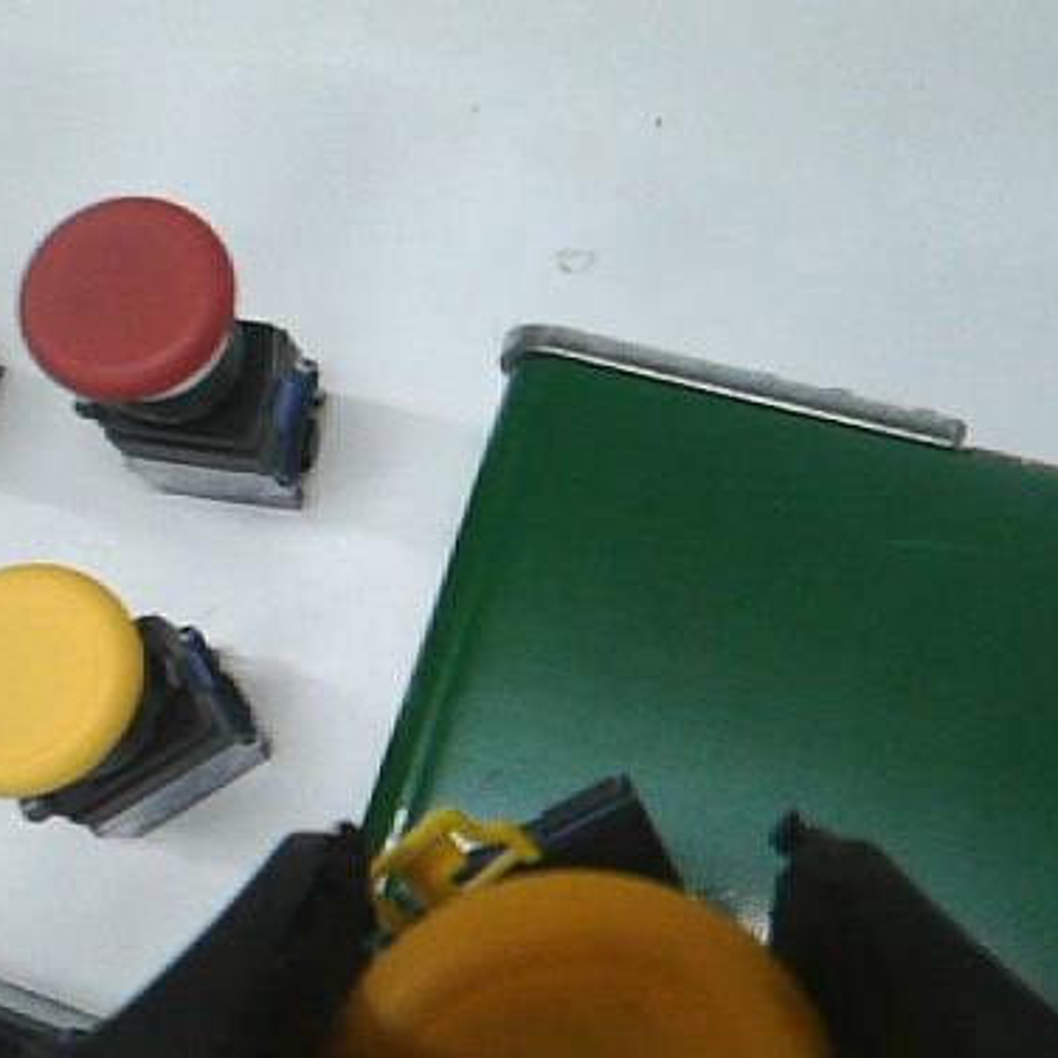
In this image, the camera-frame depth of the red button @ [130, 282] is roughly 24 centimetres.
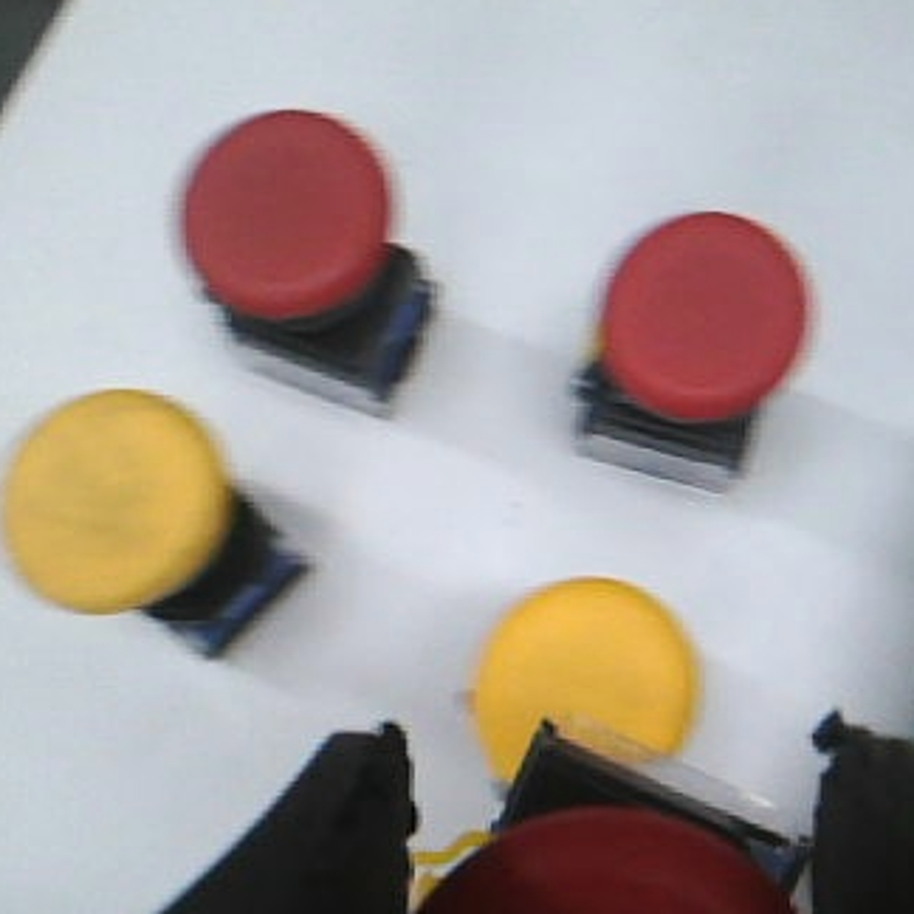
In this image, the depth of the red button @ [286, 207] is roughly 24 centimetres.
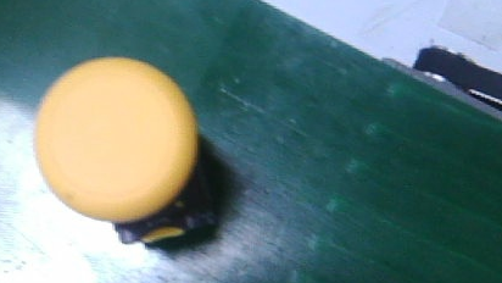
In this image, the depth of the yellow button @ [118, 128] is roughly 14 centimetres.
